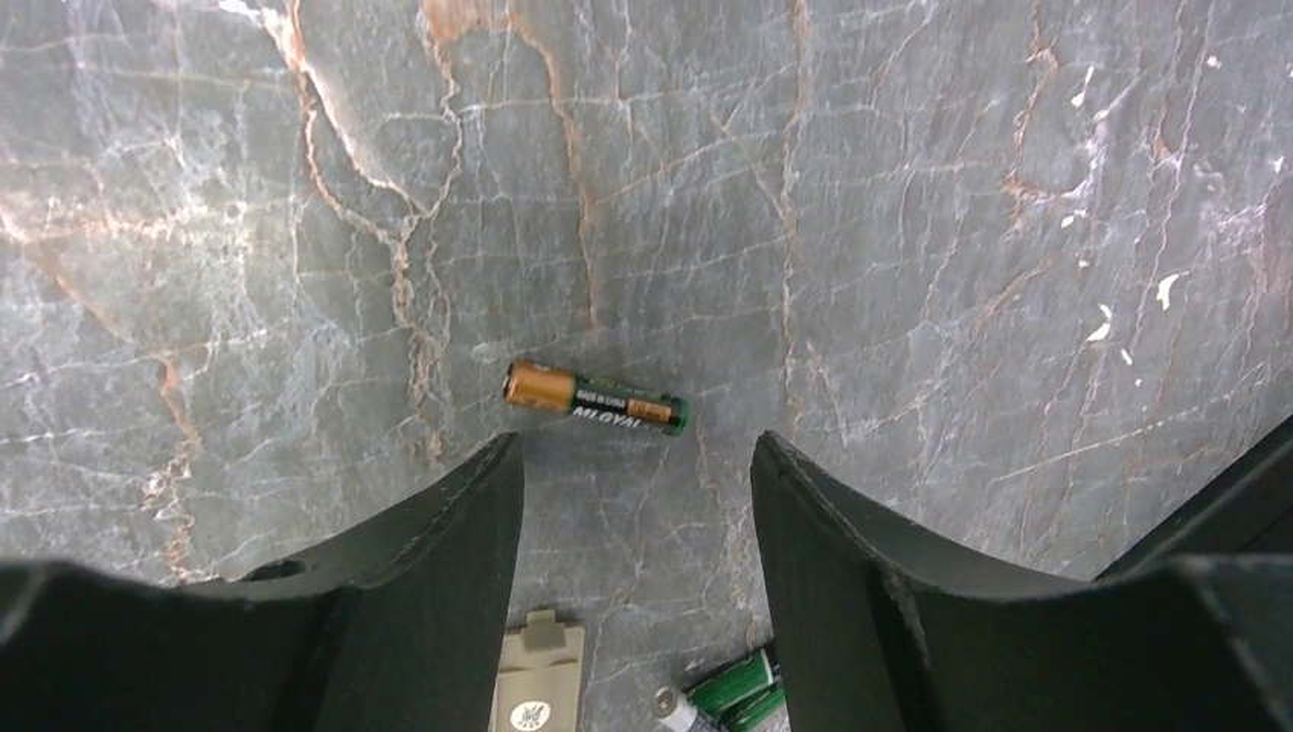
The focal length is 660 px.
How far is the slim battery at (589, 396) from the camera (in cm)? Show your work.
Actual size ≈ 4.4 cm
Edges: (507, 380), (688, 417)
Apparent size = √((688 - 507)² + (417 - 380)²) = 185 px
Depth = focal length × actual size / apparent size = 660 × 4.4 / 185 = 15.7 cm
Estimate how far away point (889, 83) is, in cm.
14.7
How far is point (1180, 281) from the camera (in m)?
0.200
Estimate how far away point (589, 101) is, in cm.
13.0
